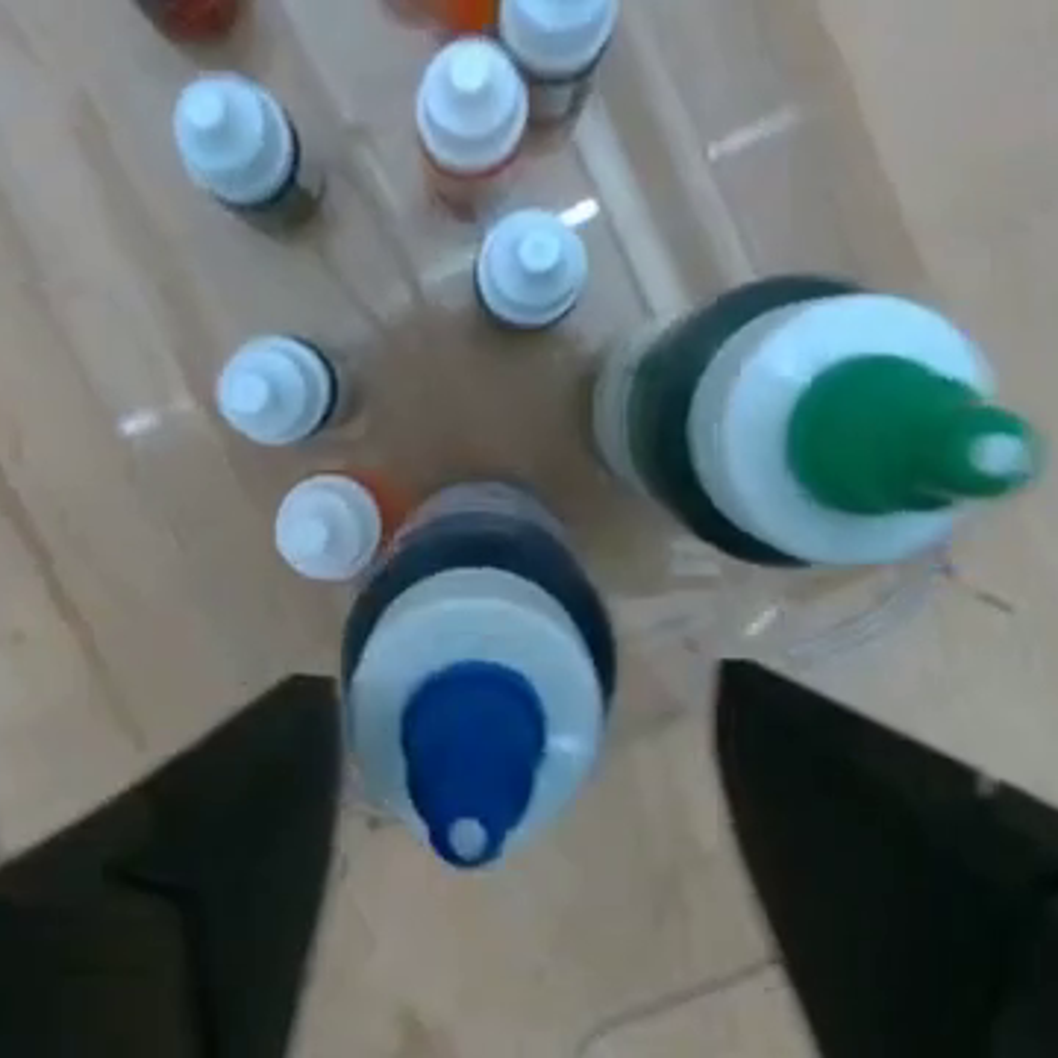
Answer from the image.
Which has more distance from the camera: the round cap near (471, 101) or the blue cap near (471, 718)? the round cap
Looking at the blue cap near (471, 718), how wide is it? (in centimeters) 1.2 cm
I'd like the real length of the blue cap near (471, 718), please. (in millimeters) 19 mm
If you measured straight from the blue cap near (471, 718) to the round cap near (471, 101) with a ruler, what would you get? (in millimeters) 107 mm
